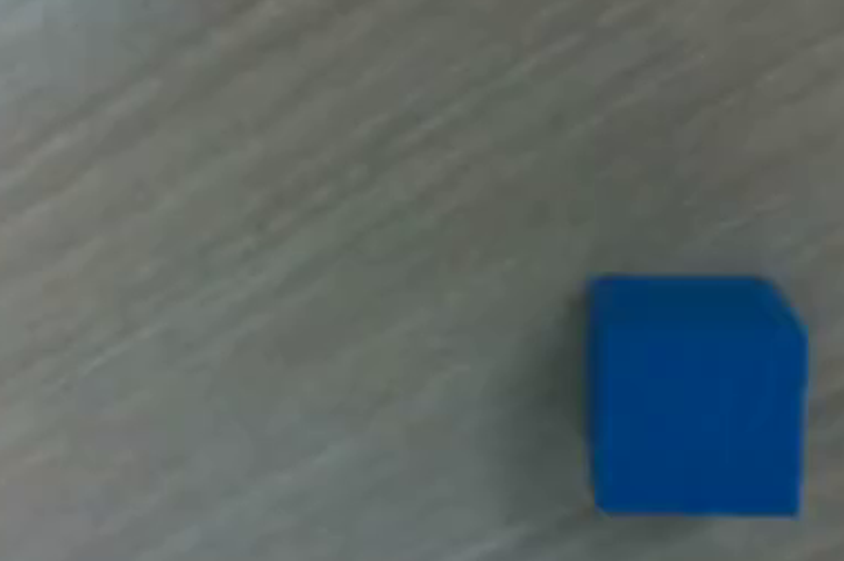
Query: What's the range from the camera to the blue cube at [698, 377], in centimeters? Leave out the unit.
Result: 17.0
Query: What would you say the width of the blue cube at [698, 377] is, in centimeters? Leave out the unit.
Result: 2.6
